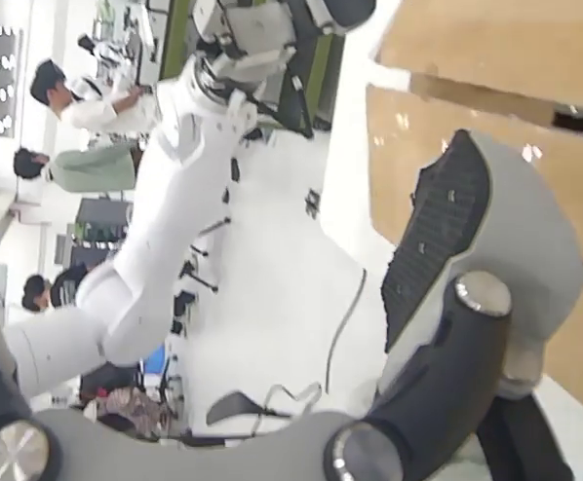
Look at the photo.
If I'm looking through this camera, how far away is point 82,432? 0.06 metres
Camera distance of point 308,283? 2.30 metres
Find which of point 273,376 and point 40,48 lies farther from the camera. point 40,48
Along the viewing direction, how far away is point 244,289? 3.14 metres
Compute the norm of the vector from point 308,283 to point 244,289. 0.94 metres
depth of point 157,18 1.83 metres
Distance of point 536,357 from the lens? 0.09 metres
